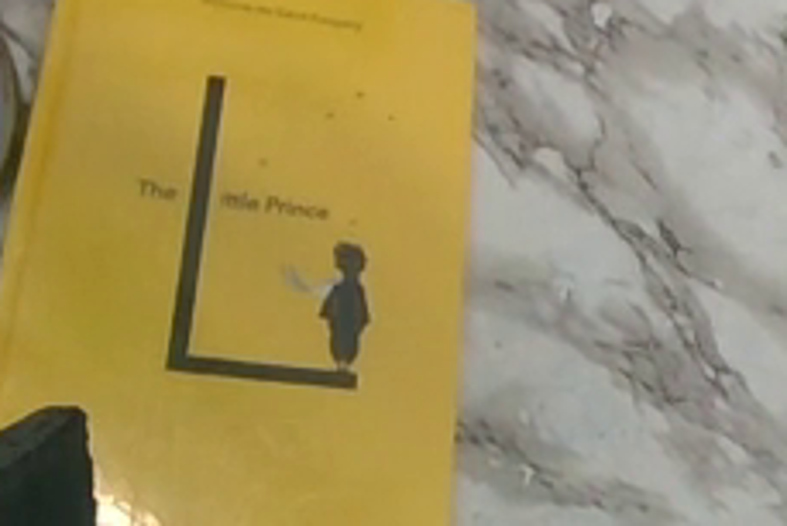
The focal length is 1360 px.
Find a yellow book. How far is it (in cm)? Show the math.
Pixel: (235, 242)
Opposite edges: (12, 223), (463, 301)
Span in the image = √((463 - 12)² + (301 - 223)²) = 458 px
Physical span ≈ 14.7 cm
Depth = focal length × physical span / span in the image = 1360 × 14.7 / 458 = 43.7 cm
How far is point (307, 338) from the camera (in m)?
0.44
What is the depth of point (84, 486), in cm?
14.7
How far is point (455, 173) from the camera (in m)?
0.48
